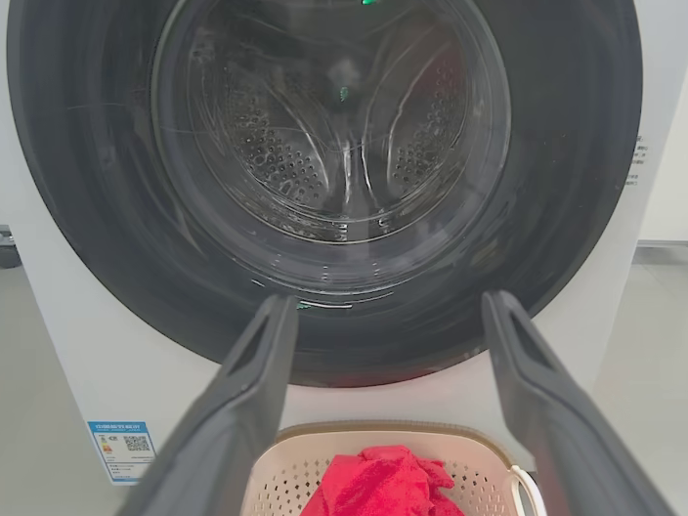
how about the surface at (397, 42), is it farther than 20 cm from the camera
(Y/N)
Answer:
Y
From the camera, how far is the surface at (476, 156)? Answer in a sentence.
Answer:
From the lens, the surface at (476, 156) is about 40.8 cm away.
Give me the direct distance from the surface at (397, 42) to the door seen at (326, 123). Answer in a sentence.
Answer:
The 3D distance between the surface at (397, 42) and the door seen at (326, 123) comes to 9.4 cm.
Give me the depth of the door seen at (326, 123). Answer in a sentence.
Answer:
The door seen at (326, 123) appears at a camera distance of 43.6 cm.
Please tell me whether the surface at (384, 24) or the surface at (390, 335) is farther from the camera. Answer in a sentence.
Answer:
Of the two, the surface at (384, 24) and the surface at (390, 335), the farther is the surface at (390, 335).
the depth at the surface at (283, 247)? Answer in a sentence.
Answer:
Looking through the camera, the surface at (283, 247) is about 46.2 cm away.
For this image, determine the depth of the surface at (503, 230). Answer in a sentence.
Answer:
The photo places the surface at (503, 230) at a depth of 40.3 cm.
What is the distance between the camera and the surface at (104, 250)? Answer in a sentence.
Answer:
Looking through the camera, the surface at (104, 250) is about 41.7 cm away.
